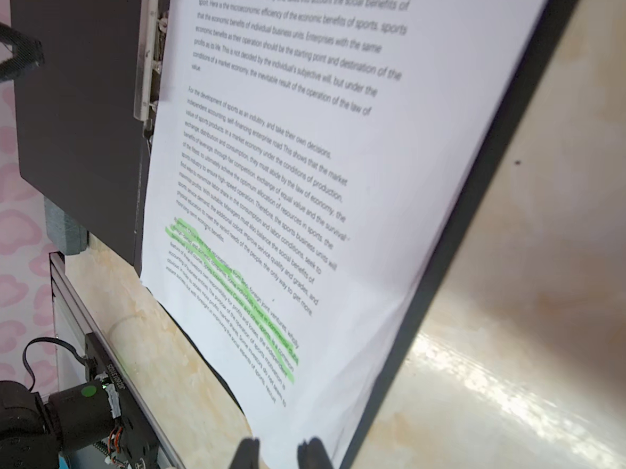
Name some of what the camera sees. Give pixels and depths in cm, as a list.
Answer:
- files (296, 156): 16.9 cm

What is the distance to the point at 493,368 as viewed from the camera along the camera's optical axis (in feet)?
0.408

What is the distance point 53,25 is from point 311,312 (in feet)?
1.109

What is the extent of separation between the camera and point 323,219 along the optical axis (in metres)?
0.160

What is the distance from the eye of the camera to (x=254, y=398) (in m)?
0.211

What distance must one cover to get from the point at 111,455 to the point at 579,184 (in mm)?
502

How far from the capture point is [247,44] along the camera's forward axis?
0.609ft

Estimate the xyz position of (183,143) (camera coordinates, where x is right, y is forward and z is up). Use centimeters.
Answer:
(-8.6, 23.2, 5.6)

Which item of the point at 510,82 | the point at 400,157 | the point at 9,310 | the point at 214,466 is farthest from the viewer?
the point at 9,310

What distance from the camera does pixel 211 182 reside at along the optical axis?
0.216 meters

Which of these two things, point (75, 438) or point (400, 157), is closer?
point (400, 157)

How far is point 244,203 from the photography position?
0.197 m

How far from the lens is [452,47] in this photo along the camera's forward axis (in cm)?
12.0

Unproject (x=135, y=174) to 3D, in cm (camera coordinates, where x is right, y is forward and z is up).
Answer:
(-14.4, 27.8, 4.5)

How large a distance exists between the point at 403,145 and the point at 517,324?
6.6 cm

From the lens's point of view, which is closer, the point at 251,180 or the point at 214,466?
the point at 251,180

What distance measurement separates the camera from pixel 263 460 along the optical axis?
0.214 meters

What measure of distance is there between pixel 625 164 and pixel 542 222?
0.022 m
